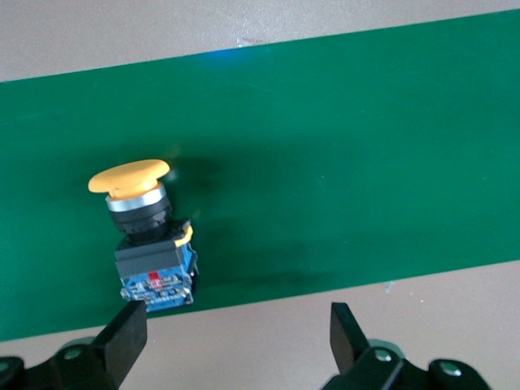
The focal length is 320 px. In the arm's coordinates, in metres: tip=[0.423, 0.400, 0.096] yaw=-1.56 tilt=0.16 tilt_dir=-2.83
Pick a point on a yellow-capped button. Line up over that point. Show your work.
Yellow-capped button: at (146, 243)
Going straight down, the gripper lands at: (241, 279)
Offset right in the picture ≈ -0.043 m
Offset up in the picture ≈ 0.041 m
Picture right, in the arm's axes = (cos(yaw), sin(yaw)) = (cos(-1.56), sin(-1.56)) = (0.011, -1.000)
Picture up, in the arm's axes = (-sin(yaw), cos(yaw)) = (1.000, 0.011)
Move = offset right · picture right + offset up · picture up = -0.043 · (0.011, -1.000) + 0.041 · (1.000, 0.011) = (0.041, 0.043) m
New position = tip + move = (0.423, 0.400) + (0.041, 0.043) = (0.464, 0.443) m
Length of the move = √(0.041² + 0.043²) = 0.059 m
Lined up before moving (within 0.02 m)? 0.059 ≥ 0.02, so no
